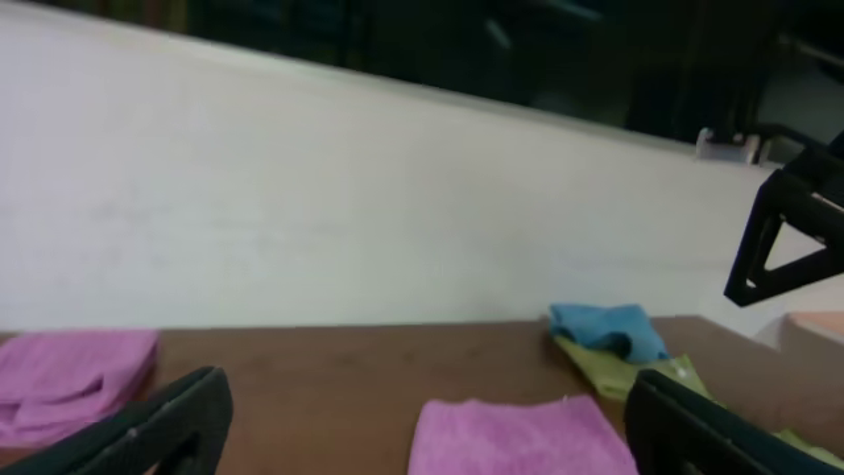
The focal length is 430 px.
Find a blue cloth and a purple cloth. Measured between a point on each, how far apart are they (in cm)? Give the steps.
Blue cloth: at (613, 329), depth ≈ 71.4 cm
Purple cloth: at (71, 371), depth ≈ 38.9 cm
Gap across the image ≈ 64.0 cm
Depth gap = 71.4 − 38.9 = 32.5 cm
Straight-line distance = √(gap across the image² + depth gap²) = √(64.0² + 32.5²) = 71.8 cm
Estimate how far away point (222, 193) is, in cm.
58.8
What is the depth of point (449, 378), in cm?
56.9
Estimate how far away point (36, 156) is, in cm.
50.5
